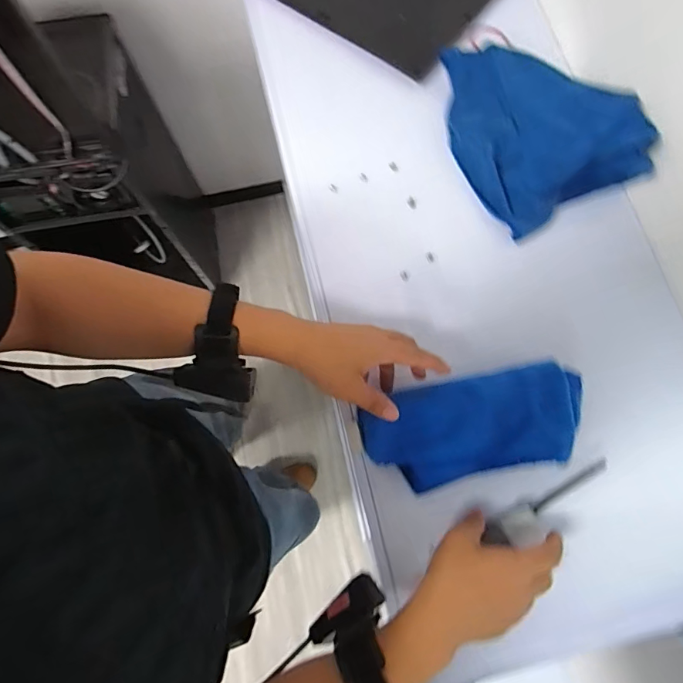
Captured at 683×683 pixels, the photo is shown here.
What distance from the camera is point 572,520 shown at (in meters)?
0.450

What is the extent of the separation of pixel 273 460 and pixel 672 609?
105.9cm

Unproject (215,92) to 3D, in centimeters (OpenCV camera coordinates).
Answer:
(-33.4, -66.0, 116.7)

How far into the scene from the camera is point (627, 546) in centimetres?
43.7

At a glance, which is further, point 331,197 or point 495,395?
point 331,197

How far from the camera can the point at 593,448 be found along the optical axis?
464 mm

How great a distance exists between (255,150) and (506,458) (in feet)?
4.073

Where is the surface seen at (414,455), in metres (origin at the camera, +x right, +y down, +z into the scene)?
(0.071, 0.110, 0.433)

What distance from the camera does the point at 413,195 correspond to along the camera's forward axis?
53.3 cm

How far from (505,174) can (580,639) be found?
47.7 cm

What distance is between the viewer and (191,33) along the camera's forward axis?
99.6cm

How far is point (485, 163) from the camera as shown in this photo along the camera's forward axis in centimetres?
51.7

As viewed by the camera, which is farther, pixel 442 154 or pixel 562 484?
pixel 442 154

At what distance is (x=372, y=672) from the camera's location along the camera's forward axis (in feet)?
1.125

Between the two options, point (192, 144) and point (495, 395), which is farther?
point (192, 144)

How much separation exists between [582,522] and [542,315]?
221 millimetres

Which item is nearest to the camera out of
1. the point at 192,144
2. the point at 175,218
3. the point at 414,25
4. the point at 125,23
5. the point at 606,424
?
the point at 606,424

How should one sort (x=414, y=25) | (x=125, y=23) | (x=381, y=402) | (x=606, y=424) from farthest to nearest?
1. (x=125, y=23)
2. (x=414, y=25)
3. (x=606, y=424)
4. (x=381, y=402)

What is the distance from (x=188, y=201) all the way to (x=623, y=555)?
1.425 m

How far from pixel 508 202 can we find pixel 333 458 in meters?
1.096

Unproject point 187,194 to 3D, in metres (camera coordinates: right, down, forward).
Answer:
(-0.484, -0.464, 1.395)

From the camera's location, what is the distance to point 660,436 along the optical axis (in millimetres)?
469

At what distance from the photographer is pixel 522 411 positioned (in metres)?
0.412
